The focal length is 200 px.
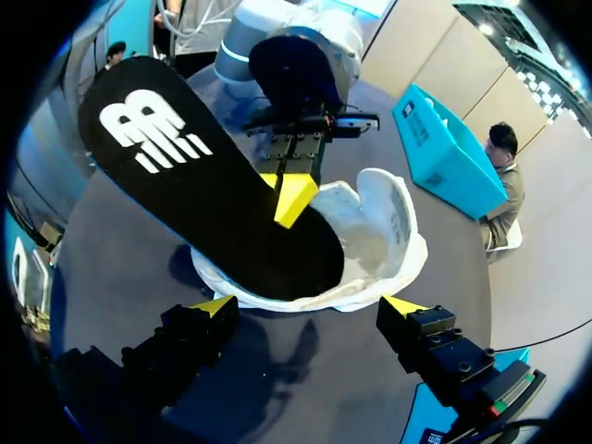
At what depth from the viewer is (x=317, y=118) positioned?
0.470 ft

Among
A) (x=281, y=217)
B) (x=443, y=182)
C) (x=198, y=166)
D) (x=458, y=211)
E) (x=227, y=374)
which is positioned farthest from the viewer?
(x=458, y=211)

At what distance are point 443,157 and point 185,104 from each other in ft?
1.371

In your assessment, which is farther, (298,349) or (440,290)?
(440,290)

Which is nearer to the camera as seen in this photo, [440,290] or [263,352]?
[263,352]

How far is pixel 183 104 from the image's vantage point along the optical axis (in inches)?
2.43

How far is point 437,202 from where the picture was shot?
39.7 centimetres

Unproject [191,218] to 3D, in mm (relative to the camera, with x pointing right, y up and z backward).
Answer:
(-55, 4, -79)

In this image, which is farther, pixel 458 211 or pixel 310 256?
pixel 458 211

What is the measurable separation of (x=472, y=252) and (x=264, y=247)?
52.1 cm

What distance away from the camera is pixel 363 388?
185mm

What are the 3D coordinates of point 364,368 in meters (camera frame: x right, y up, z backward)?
(0.073, -0.185, -0.200)

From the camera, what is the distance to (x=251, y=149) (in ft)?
0.963

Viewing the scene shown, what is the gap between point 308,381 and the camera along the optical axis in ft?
0.581

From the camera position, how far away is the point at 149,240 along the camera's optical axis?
18.7cm

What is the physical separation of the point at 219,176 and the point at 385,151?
0.418 metres

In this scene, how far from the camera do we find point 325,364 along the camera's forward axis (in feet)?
0.628

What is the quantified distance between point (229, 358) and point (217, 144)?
207 mm

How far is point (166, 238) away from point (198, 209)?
173 mm

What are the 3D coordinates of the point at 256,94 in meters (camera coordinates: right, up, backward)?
(-0.124, 0.314, -0.372)

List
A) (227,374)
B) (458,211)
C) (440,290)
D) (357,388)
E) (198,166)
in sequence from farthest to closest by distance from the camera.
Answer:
(458,211), (440,290), (357,388), (227,374), (198,166)

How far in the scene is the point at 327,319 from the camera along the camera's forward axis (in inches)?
8.59

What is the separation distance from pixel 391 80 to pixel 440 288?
200.2 cm
